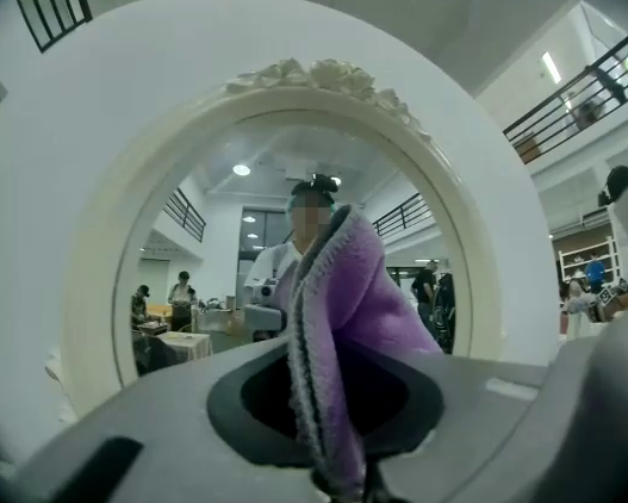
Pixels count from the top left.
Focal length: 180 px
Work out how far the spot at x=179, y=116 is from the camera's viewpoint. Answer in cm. roughly 13.6 cm
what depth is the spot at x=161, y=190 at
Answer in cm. roughly 15.3 cm
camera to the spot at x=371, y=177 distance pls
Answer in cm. roughly 530.2 cm
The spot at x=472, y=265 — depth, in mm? roughly 230 mm
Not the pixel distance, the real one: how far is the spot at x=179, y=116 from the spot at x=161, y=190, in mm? roughly 82 mm
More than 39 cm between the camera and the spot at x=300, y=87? no
